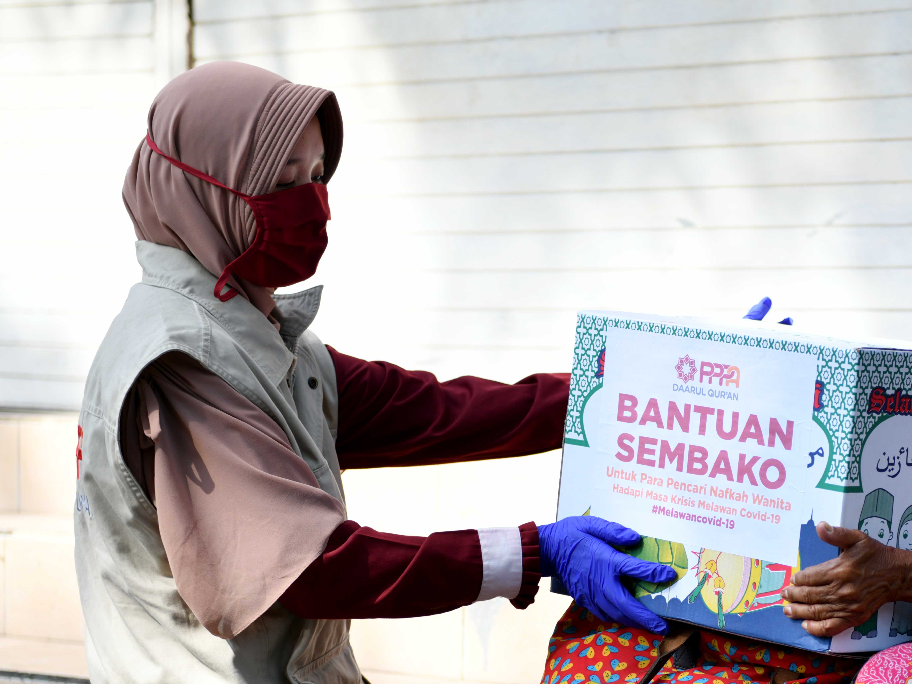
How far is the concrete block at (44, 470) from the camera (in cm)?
550.0
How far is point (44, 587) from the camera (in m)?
4.820
